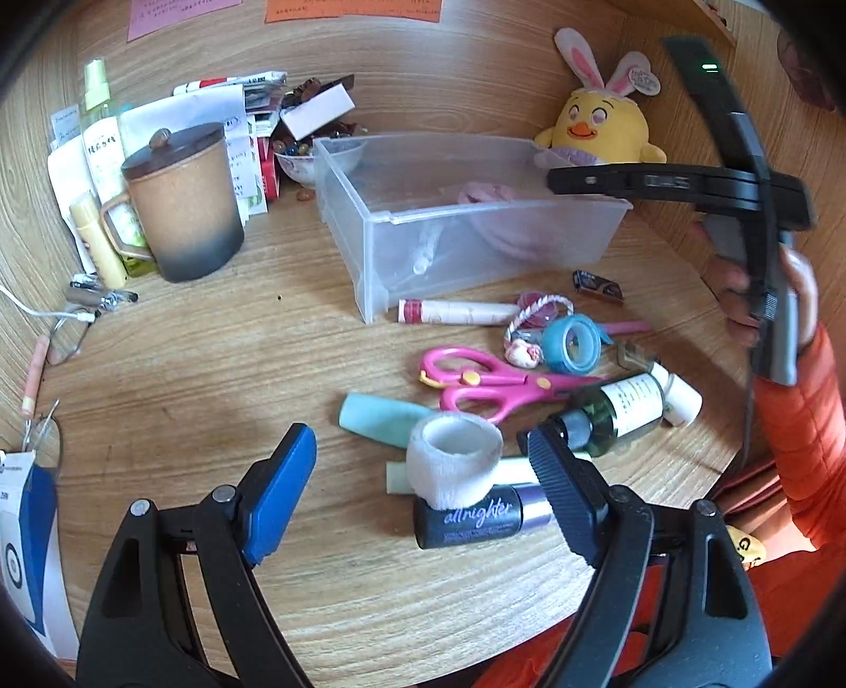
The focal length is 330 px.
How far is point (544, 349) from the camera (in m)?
0.191
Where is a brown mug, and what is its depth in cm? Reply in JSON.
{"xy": [180, 194], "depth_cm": 16.3}
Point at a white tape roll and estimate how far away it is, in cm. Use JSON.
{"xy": [450, 435], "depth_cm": 13.1}
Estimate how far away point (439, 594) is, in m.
0.115
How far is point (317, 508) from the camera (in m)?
0.135
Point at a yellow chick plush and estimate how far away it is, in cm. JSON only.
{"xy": [600, 125], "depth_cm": 31.1}
